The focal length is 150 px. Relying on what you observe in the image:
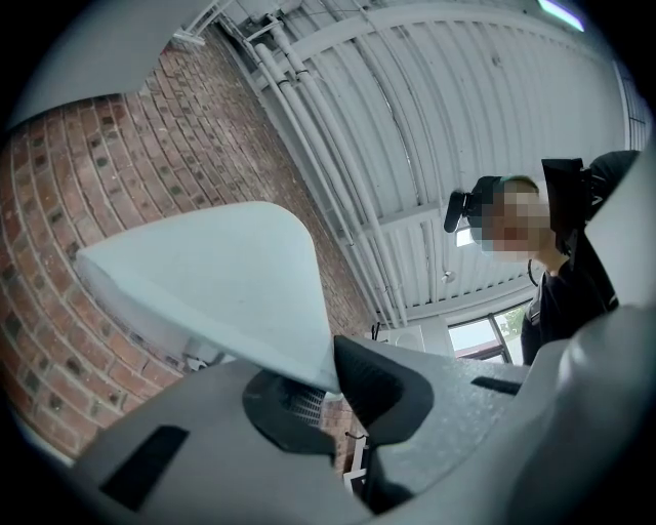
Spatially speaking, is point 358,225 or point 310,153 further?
point 358,225

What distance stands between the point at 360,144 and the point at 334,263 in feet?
3.928

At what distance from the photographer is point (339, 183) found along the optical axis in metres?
1.198

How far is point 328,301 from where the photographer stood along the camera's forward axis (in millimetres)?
1107

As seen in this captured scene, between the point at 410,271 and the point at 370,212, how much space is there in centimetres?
128.1

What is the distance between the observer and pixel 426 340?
214.0 centimetres

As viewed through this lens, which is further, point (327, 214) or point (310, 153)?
point (327, 214)

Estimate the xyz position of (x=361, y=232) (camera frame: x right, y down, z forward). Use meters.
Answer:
(0.308, -0.271, 1.452)

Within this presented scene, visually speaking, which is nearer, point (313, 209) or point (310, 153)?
point (310, 153)

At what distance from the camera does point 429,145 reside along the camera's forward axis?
99.2cm

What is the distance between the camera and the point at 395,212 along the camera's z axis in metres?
1.658

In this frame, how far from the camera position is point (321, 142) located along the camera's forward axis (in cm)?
101.6

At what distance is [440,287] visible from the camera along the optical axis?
221.8 cm

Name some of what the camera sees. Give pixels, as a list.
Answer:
- ribbed ceiling [429, 102]

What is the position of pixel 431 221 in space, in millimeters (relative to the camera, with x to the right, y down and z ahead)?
(1211, -459, 1623)

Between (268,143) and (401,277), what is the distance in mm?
2279

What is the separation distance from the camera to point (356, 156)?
4.507ft

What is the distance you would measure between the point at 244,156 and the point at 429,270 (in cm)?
247.4
